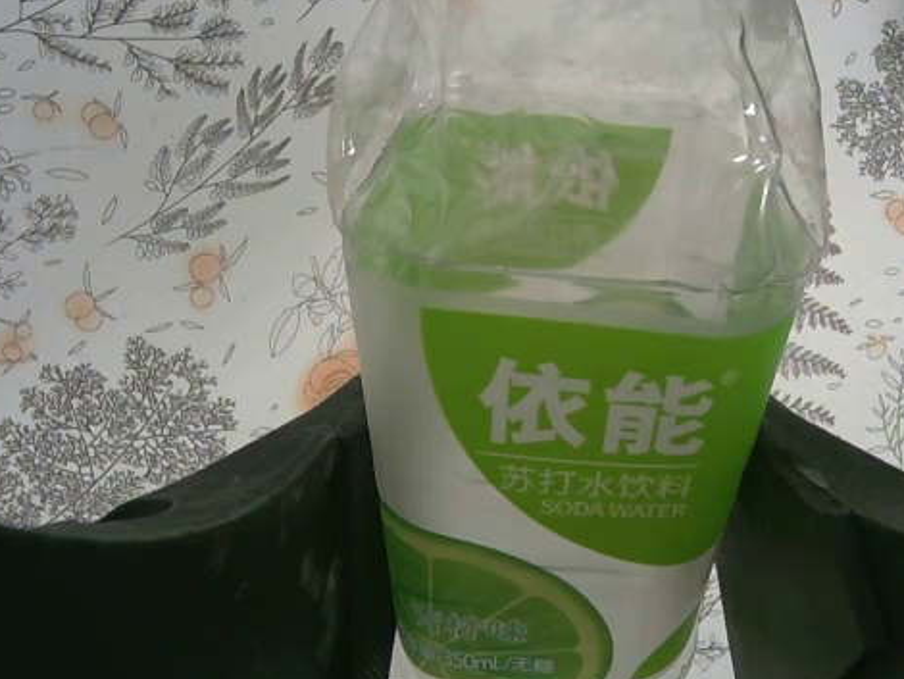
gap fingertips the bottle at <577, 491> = 57 mm.
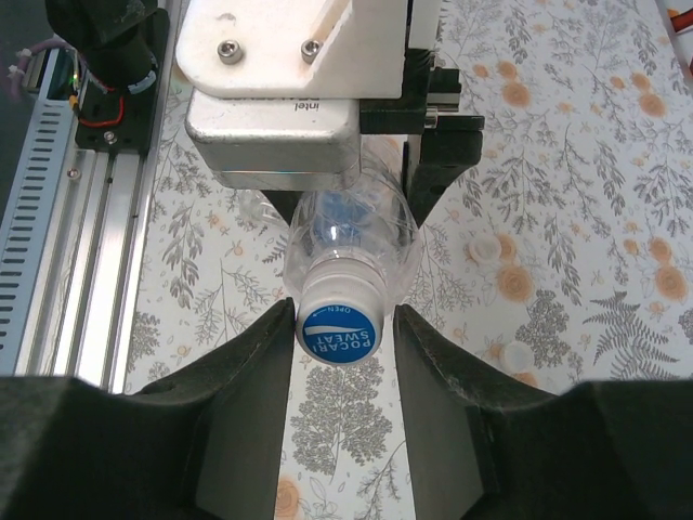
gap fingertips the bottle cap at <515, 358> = 335 mm.
